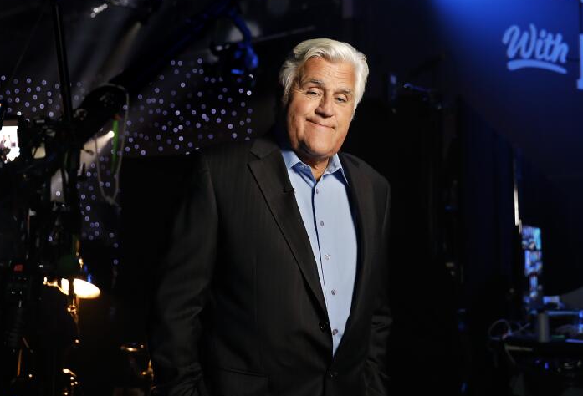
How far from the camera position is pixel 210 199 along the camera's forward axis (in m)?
1.80

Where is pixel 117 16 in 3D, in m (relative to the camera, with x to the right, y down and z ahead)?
(-3.42, -3.58, 14.20)

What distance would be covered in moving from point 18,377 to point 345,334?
10.6 feet

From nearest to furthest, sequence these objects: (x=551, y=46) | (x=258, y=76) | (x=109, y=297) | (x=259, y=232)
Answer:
(x=259, y=232)
(x=109, y=297)
(x=551, y=46)
(x=258, y=76)

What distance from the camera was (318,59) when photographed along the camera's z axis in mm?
1875

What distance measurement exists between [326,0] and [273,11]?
127cm

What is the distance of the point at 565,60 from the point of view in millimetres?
9329

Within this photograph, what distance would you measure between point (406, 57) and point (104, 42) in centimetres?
677

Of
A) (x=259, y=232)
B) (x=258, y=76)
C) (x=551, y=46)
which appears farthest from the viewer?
(x=258, y=76)

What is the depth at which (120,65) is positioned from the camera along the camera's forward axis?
46.3 ft

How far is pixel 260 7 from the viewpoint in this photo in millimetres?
13464

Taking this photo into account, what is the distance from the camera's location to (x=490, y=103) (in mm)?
9945

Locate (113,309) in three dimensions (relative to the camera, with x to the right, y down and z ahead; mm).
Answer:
(-1457, 910, 6069)

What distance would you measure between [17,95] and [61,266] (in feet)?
40.1

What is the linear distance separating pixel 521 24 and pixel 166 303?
9.22 metres

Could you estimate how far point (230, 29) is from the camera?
1395 centimetres

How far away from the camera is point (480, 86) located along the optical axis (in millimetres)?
10036

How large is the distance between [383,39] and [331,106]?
361 inches

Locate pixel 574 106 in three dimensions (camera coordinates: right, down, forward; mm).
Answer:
(4151, -1344, 10442)

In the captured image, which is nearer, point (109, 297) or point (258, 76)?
point (109, 297)

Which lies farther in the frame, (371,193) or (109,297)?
(109,297)

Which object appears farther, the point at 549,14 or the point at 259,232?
the point at 549,14

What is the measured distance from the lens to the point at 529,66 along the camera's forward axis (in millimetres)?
9305
